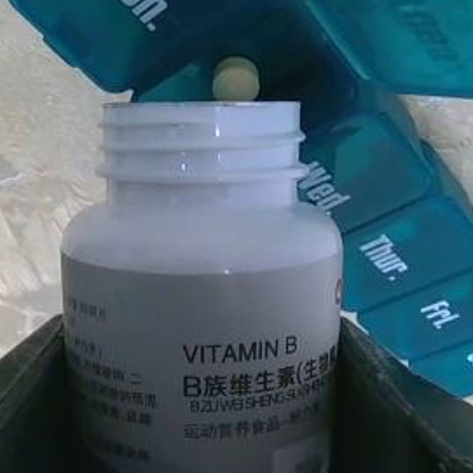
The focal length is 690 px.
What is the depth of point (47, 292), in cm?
21.7
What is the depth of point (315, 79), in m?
0.126
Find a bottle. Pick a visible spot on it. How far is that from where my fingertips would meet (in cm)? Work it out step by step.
Where the fingertips would meet: at (204, 327), depth ≈ 14.9 cm
Bottle: at (203, 276), depth ≈ 10.1 cm
Ahead = object depth - fingertip depth = 10.1 - 14.9 = -4.8 cm
Right of the fingertips ≈ 0.0 cm
Down from the fingertips ≈ -1.3 cm
Distance = √(ahead² + right² + down²) = √((-4.8)² + 0.0² + (-1.3)²) = 5.0 cm
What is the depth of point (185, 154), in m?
0.105
